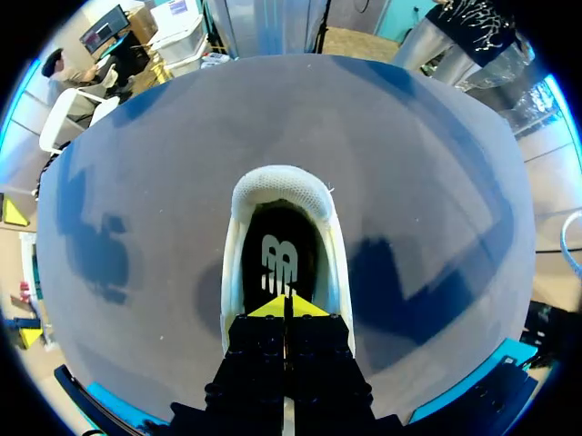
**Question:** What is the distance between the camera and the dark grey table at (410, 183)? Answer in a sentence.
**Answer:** The camera is 0.200 m from the dark grey table at (410, 183).

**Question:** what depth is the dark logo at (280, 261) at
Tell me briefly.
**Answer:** Around 0.132 m.

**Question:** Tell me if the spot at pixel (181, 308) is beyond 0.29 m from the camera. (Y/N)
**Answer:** N.

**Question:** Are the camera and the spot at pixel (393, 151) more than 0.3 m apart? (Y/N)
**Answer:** N.

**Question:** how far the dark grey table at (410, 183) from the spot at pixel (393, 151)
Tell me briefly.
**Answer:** Roughly 0.045 m.

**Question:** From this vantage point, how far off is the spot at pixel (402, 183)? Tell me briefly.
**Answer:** Close to 0.199 m.

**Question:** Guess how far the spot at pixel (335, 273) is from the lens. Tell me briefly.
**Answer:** 0.097 m from the camera.

